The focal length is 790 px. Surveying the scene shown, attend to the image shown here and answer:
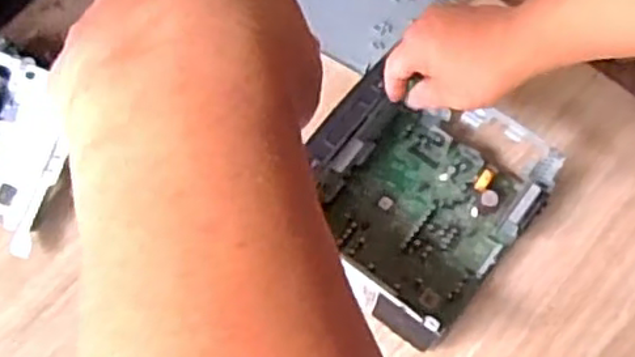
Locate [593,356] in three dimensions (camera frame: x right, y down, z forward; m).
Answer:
(0.239, 0.154, 0.659)

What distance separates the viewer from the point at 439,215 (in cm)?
69.6

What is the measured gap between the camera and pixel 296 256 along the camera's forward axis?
0.162 metres

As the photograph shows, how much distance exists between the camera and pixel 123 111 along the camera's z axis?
0.186m

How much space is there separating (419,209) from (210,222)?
0.553m

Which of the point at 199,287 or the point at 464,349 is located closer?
the point at 199,287

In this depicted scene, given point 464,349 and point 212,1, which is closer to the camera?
point 212,1

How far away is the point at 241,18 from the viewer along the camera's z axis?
0.205m

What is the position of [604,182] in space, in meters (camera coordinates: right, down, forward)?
(0.267, 0.004, 0.714)

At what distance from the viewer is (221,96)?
18.2 cm

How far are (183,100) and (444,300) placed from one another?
0.524 meters

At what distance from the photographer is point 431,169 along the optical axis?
0.712 meters

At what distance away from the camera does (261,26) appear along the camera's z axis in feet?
0.676

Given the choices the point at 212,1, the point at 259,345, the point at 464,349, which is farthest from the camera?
the point at 464,349

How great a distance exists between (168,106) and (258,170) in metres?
0.027

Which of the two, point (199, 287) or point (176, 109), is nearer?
point (199, 287)

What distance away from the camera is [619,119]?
2.458 feet

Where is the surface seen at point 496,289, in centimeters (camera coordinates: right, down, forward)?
(15.8, 9.8, 68.1)

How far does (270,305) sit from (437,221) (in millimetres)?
555

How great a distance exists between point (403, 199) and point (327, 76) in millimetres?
144

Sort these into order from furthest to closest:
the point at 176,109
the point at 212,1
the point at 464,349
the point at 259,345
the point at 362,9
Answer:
the point at 362,9
the point at 464,349
the point at 212,1
the point at 176,109
the point at 259,345

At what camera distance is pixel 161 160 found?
0.173m

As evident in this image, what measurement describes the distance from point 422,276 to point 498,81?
22.6cm
